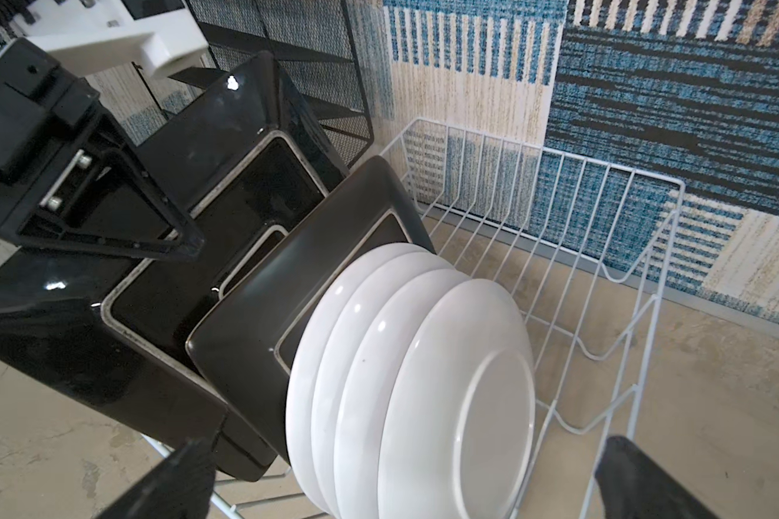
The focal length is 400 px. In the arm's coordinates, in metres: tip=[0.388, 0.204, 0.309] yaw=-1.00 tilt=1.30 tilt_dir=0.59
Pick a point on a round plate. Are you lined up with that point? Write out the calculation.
Round plate: at (384, 347)
Going straight down, the gripper lands: below the picture
Error right in the picture ≈ -0.021 m
Error up in the picture ≈ 0.101 m
Picture right, in the arm's axes = (cos(yaw), sin(yaw)) = (cos(-1.00), sin(-1.00)) = (0.540, -0.841)
Picture up, in the arm's axes = (-sin(yaw), cos(yaw)) = (0.841, 0.540)
Move = error right · picture right + error up · picture up = -0.021 · (0.540, -0.841) + 0.101 · (0.841, 0.540) = (0.074, 0.072) m
Goal = tip + move = (0.388, 0.204) + (0.074, 0.072) = (0.462, 0.276) m
Distance to move = √(0.074² + 0.072²) = 0.103 m
Lined up (within 0.02 m)? 0.103 ≥ 0.02, so no
